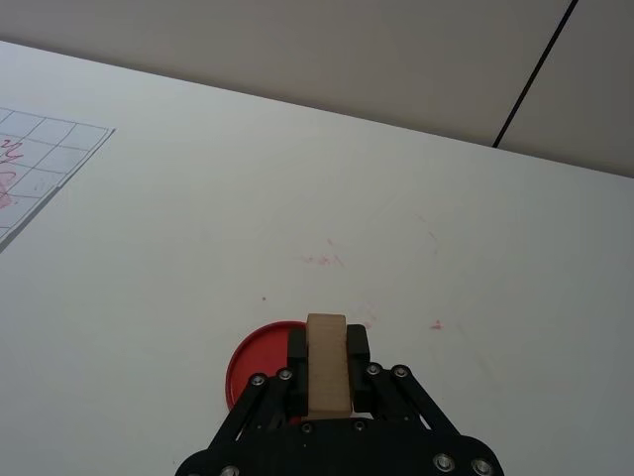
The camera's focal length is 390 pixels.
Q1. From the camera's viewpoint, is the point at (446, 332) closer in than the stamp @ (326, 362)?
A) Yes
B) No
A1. B)

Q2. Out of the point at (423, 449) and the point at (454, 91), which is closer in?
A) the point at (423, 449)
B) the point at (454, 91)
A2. A)

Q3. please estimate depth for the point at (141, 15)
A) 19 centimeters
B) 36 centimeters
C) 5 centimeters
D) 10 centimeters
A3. B)

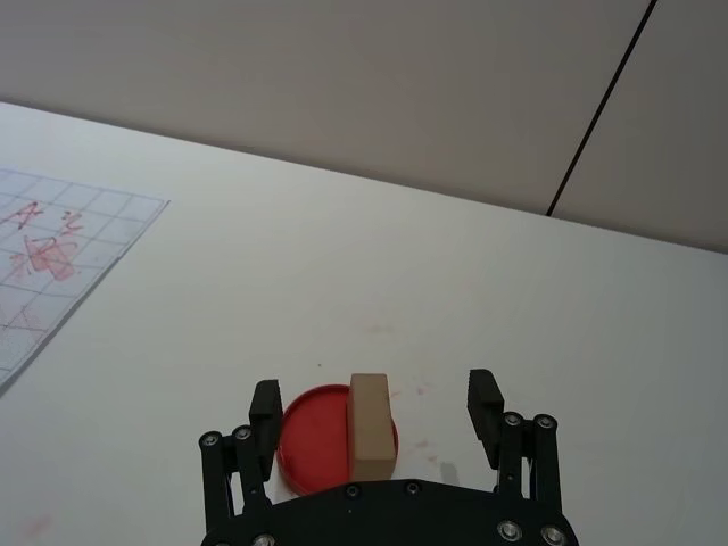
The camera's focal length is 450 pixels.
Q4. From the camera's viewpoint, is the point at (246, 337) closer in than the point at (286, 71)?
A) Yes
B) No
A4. A)

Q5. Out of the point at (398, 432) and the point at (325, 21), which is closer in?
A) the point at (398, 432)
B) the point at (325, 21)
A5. A)

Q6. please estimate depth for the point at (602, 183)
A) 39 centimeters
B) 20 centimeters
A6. A)

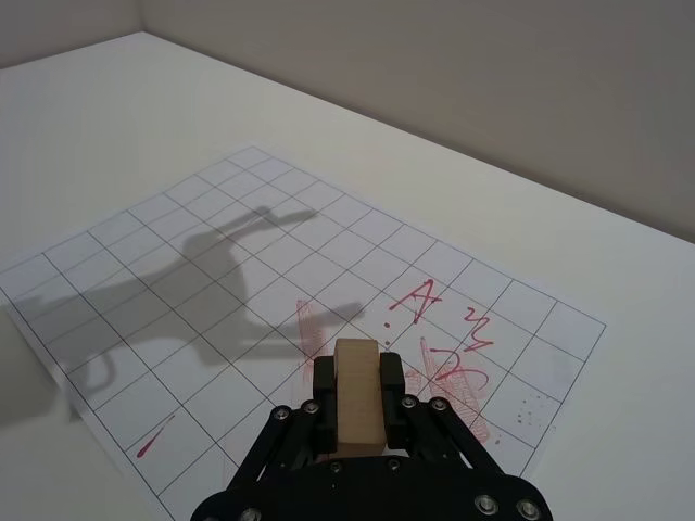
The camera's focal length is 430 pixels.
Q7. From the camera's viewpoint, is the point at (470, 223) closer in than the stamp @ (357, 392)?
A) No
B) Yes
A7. A)

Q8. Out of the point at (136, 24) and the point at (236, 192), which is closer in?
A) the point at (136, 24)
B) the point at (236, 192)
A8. B)

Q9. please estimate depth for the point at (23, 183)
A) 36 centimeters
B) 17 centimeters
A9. A)

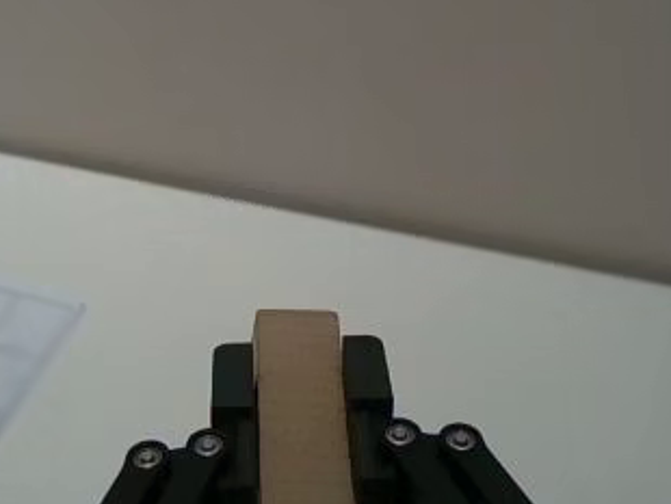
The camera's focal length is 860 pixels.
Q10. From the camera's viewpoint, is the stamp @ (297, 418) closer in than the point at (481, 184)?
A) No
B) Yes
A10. B)

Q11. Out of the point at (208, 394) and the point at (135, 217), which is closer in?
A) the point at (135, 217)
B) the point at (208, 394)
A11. B)

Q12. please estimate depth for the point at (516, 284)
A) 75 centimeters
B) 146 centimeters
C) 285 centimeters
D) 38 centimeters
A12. D)

